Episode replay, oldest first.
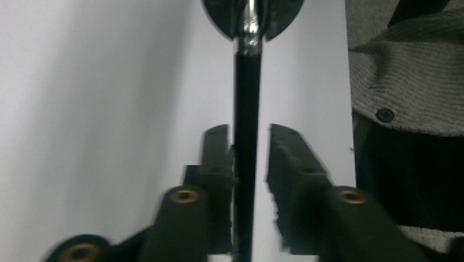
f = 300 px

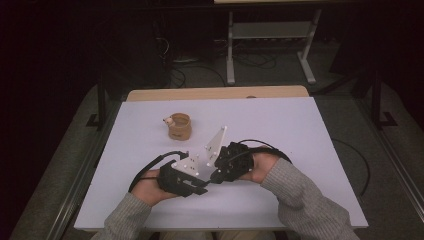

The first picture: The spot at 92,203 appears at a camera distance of 174 mm.
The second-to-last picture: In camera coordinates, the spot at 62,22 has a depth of 219 mm.
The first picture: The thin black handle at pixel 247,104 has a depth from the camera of 80 mm.
